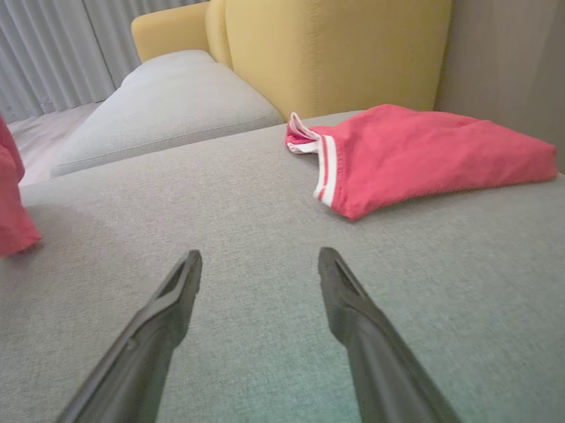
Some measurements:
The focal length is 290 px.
Does point (60, 101) fall at a range of less than 8 m from the camera?
yes
What distance separates point (214, 95) from the seat at (428, 274)? Tell me briefly.
About 0.747 m, straight-line.
Estimate how far from the lens point (79, 251) is. Tell me briefly.
It's 0.228 m away.
Please compare the seat at (428, 274) and point (214, 95) and say which is nearer to the camera. Tell me briefly.
The seat at (428, 274) is closest.
How far back from the lens is point (102, 96)? Tell me briefly.
3.285 m, roughly.
Distance of point (135, 216) from camera < 0.5 m?
yes
Compute the depth of point (10, 35) in camera coordinates. Tell me briefly.
Depth: 2.733 m.
Please tell me the depth of point (139, 366) as seen from the camera. Tell me briefly.
Roughly 0.061 m from the viewpoint.
